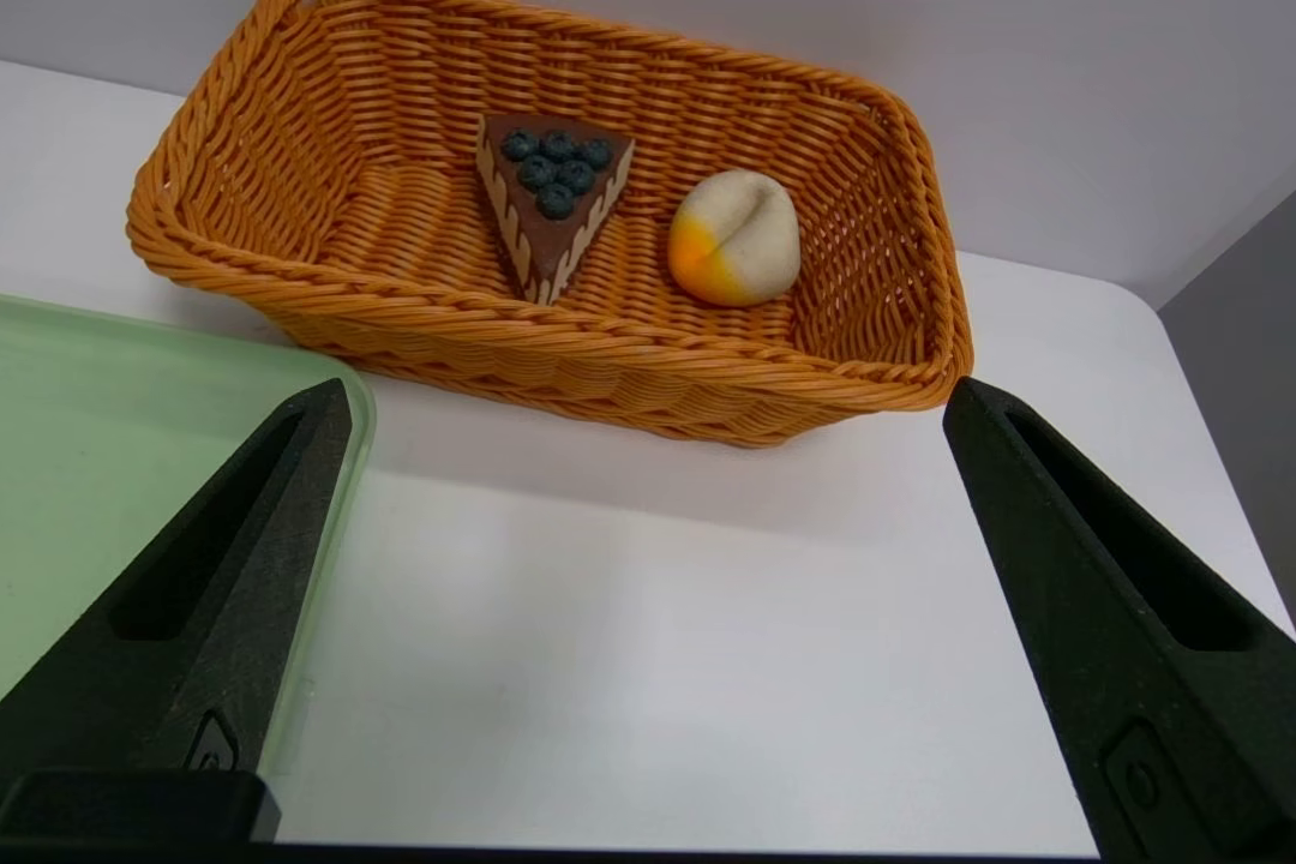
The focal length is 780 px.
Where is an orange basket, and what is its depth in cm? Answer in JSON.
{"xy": [546, 348], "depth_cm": 25.3}
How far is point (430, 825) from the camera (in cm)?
24.5
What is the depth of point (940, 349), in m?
0.27
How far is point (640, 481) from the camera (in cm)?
32.8
